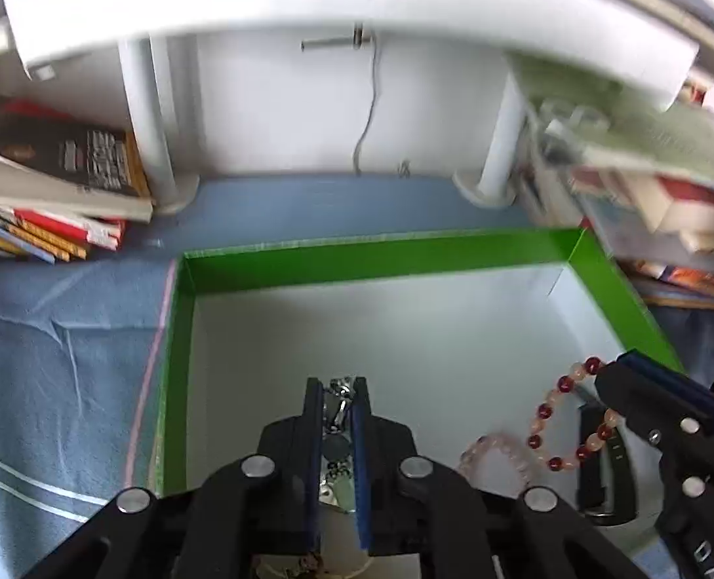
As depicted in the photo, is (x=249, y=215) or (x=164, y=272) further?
(x=249, y=215)

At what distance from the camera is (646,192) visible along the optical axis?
0.212 m

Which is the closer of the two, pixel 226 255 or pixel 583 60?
pixel 583 60

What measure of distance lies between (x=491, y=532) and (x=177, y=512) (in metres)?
0.063

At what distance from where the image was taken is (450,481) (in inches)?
2.91

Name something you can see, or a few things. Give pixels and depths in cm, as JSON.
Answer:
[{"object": "green box", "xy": [373, 255], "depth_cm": 23.6}, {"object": "dangling earring", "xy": [337, 448], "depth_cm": 12.1}, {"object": "blue striped cloth", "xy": [6, 369], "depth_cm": 21.3}]

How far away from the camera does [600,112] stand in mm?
196

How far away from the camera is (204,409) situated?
8.51 inches

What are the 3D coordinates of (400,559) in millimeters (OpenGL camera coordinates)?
(24, -135, -168)

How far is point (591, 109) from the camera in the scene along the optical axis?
7.79 inches

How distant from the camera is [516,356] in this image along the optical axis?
10.56 inches

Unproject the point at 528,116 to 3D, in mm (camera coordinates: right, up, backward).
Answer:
(101, 99, -204)

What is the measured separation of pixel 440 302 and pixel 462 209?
0.536 feet

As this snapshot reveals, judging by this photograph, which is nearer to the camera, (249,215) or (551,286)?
(551,286)

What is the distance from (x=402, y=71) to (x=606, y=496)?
0.406 m

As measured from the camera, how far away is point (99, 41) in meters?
0.085

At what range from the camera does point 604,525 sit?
159 millimetres

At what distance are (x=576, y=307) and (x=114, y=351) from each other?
1.117 ft
